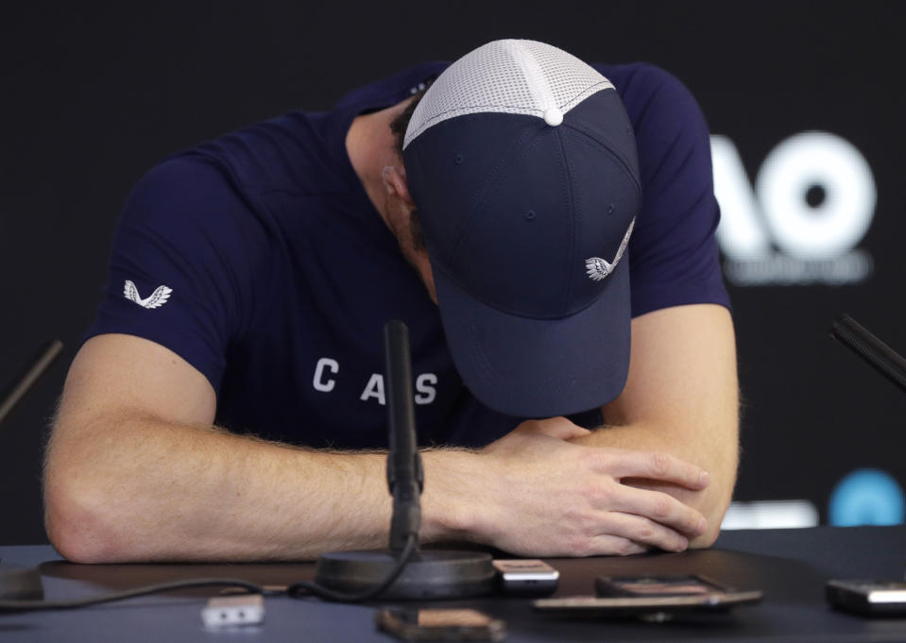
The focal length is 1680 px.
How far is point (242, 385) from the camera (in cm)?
166.6
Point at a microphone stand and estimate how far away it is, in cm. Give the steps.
Location: (405, 513)
Edges: (394, 320), (411, 598)
Apparent size = √((411 − 394)² + (598 − 320)²) = 279 px
Actual size ≈ 17.5 cm
Depth = focal length × actual size ÷ apparent size = 1680 × 17.5 ÷ 279 = 105.4 cm
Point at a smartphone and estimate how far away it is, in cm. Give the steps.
Location: (650, 598)
Edges: (533, 603), (761, 592)
Apparent size = √((761 − 533)² + (603 − 592)²) = 228 px
Actual size ≈ 13.3 cm
Depth = focal length × actual size ÷ apparent size = 1680 × 13.3 ÷ 228 = 98.0 cm
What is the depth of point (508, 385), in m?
1.353
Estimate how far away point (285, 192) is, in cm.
162.4
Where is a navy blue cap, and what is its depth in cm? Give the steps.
Location: (528, 230)
Edges: (508, 41), (551, 414)
Apparent size = √((551 − 508)² + (414 − 41)²) = 375 px
Actual size ≈ 30.1 cm
Depth = focal length × actual size ÷ apparent size = 1680 × 30.1 ÷ 375 = 134.8 cm
